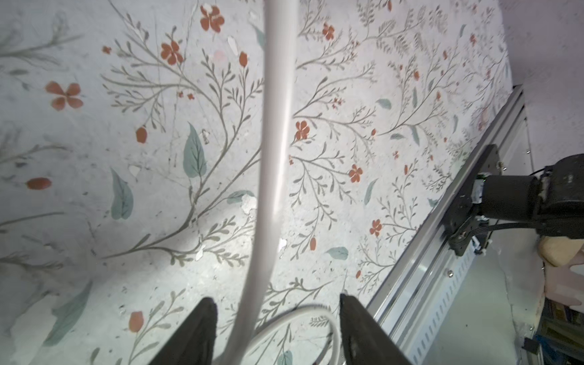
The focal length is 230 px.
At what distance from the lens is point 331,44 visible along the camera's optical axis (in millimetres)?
198

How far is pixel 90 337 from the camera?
11.7 centimetres

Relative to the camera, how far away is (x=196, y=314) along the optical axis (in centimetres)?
8.3

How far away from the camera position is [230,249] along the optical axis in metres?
0.154

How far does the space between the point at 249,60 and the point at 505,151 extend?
0.547m

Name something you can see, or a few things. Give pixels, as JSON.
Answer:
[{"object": "cord", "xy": [278, 121]}]

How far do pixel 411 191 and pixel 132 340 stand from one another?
0.957 ft

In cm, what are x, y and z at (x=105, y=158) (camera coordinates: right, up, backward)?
(-9.8, 1.2, -11.5)

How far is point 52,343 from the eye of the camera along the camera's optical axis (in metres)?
0.109

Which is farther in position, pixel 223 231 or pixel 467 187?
pixel 467 187

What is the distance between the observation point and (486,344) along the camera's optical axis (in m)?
0.443

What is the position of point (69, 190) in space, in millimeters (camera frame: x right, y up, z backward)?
(-111, -4, -109)

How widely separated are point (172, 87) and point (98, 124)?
42 mm

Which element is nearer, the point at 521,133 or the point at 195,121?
the point at 195,121

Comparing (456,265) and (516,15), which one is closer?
(456,265)

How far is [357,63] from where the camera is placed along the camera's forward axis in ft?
0.710

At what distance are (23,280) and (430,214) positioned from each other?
14.80 inches

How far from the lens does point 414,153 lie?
280 mm
